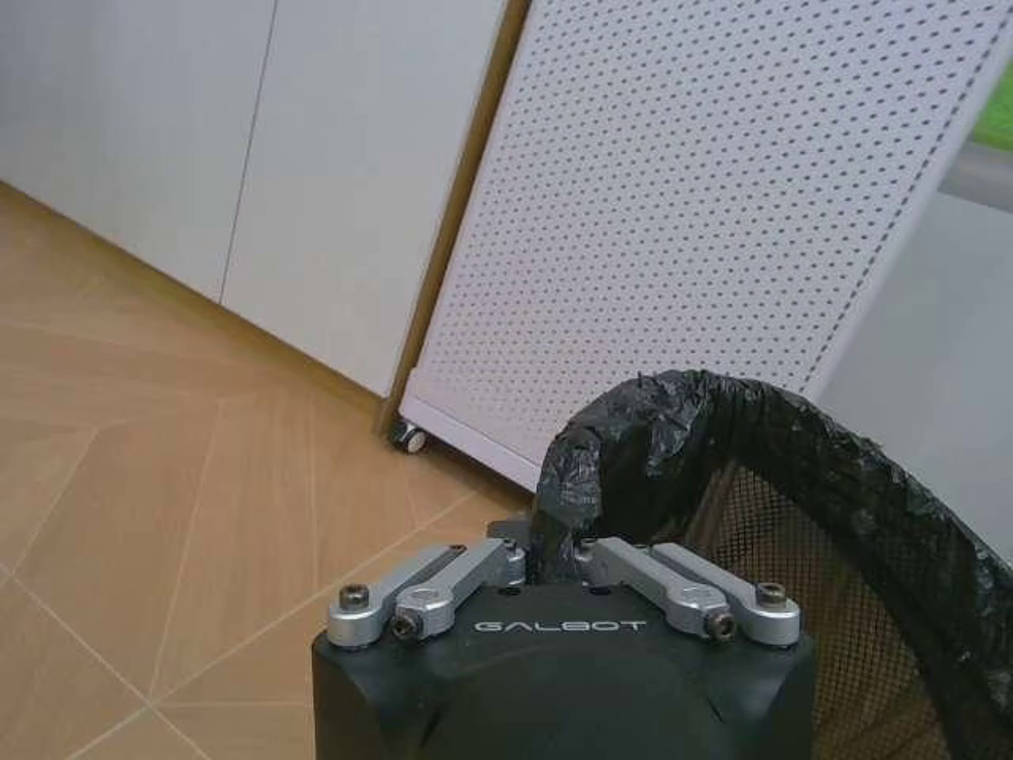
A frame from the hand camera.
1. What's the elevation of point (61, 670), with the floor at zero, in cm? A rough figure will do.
0
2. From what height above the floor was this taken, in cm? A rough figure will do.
51
